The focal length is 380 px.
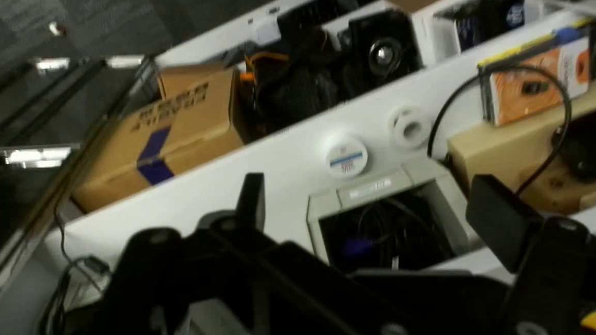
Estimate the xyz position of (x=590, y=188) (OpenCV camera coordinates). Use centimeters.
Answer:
(39.4, 2.9, 50.8)

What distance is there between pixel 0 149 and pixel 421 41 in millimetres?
851

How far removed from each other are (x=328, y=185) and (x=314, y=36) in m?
0.416

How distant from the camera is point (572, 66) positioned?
506 mm

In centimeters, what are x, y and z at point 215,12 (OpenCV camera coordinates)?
(-30.4, -57.1, 139.3)

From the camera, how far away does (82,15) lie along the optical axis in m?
1.361

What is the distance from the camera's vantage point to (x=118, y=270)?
0.304 feet

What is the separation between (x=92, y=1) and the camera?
1343mm

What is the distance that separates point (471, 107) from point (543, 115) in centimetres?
9.4

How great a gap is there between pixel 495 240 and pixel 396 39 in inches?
26.43

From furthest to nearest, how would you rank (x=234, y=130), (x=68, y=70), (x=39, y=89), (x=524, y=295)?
(x=68, y=70)
(x=39, y=89)
(x=234, y=130)
(x=524, y=295)

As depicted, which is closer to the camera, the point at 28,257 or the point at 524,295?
the point at 524,295

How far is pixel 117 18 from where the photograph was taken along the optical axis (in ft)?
4.516

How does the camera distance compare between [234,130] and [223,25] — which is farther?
[223,25]

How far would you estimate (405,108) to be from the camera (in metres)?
0.537

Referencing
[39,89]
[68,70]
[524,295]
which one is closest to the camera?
[524,295]

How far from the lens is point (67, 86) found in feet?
3.431

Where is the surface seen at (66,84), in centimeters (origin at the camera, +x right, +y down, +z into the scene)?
(-65.3, -23.5, 106.5)

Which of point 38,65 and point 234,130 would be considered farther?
point 38,65

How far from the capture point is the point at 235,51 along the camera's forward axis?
4.127ft

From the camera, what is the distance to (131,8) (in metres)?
1.364

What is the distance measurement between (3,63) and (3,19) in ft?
0.552

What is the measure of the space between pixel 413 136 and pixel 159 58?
1025mm
